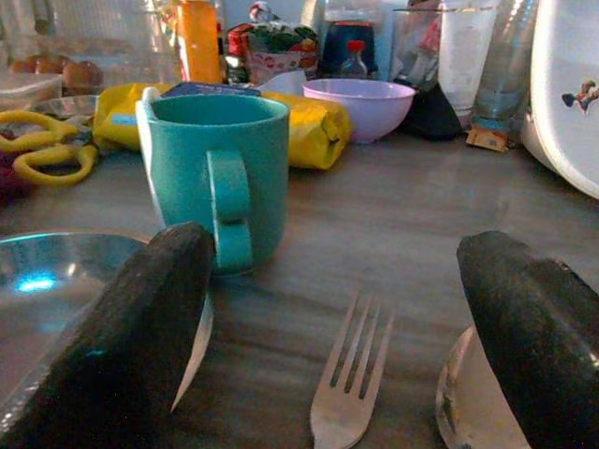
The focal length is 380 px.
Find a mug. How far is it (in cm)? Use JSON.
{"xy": [215, 150], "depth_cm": 17.5}
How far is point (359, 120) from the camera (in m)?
0.44
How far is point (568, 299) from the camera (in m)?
0.07
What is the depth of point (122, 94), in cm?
37.8
